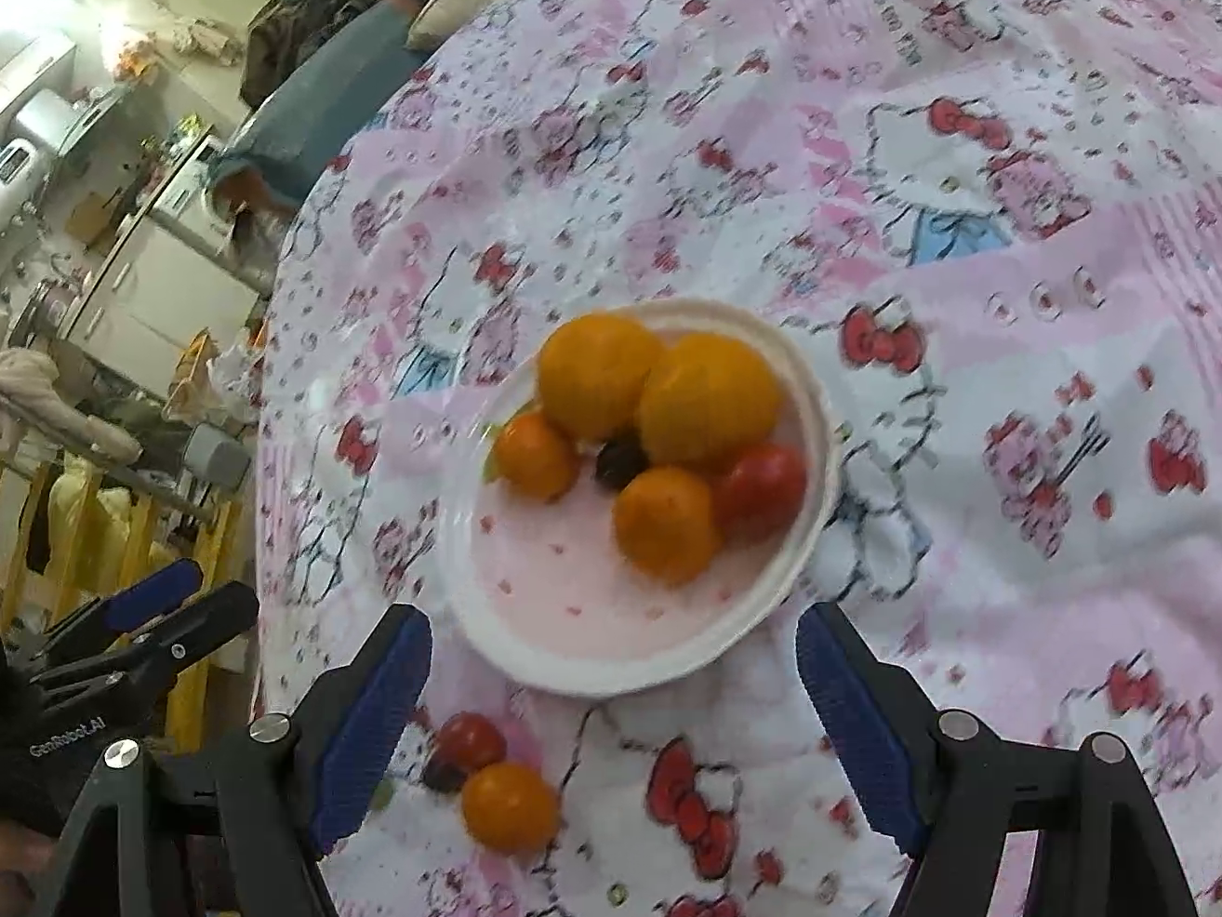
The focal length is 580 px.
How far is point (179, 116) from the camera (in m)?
1.875
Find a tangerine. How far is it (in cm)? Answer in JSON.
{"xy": [509, 806], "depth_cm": 20.5}
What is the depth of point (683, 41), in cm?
37.2
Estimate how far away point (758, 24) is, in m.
0.322
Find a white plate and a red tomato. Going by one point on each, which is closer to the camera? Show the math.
White plate: at (544, 644), depth ~ 23.9 cm
Red tomato: at (763, 487), depth ~ 20.7 cm
Depths: 20.7 < 23.9
Closer to the camera: red tomato
